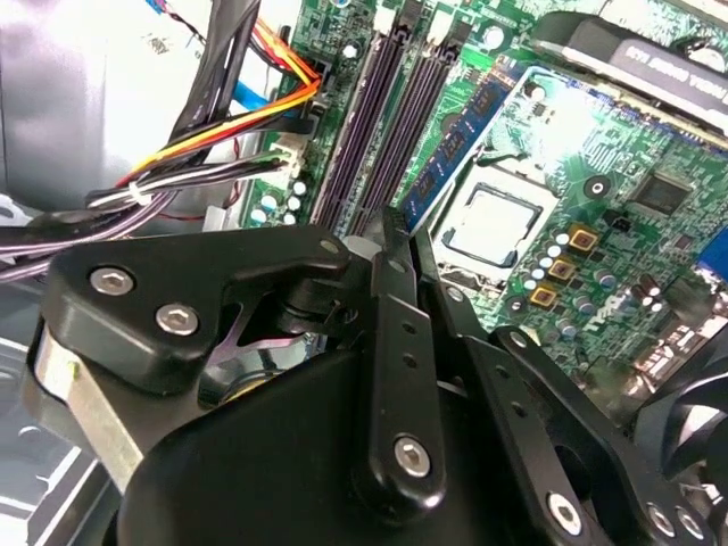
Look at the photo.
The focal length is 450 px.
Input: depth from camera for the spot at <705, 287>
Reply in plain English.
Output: About 22.7 centimeters from the camera.
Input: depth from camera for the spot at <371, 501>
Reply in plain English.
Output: About 6.3 centimeters from the camera.
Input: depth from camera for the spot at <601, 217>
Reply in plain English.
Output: About 22.2 centimeters from the camera.
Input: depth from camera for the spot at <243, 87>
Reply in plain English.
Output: About 16.9 centimeters from the camera.
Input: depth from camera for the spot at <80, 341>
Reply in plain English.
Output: About 7.1 centimeters from the camera.
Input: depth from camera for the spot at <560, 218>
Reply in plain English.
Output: About 22.5 centimeters from the camera.
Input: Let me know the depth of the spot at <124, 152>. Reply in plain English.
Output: Estimated at 24.5 centimeters.
